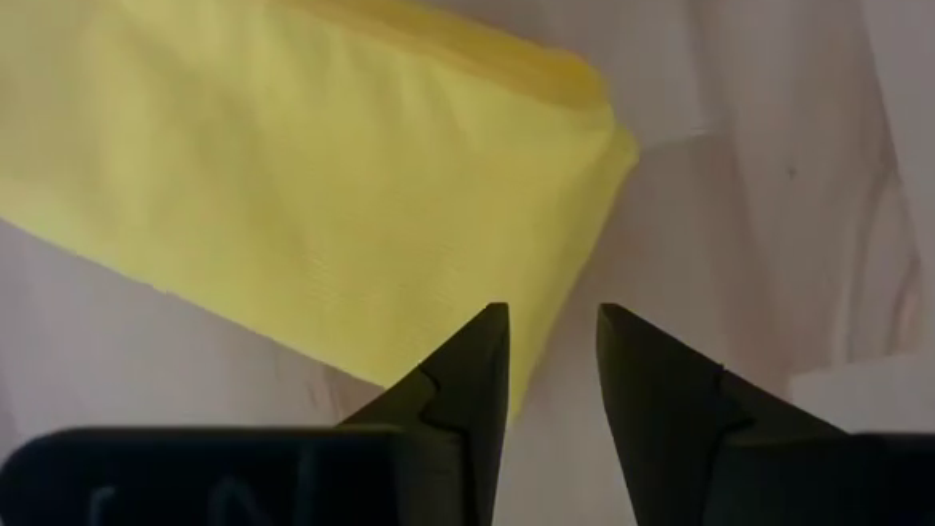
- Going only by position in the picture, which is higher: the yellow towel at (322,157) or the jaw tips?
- The yellow towel at (322,157)
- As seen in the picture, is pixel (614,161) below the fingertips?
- No
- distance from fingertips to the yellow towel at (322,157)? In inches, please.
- About 3.2 inches
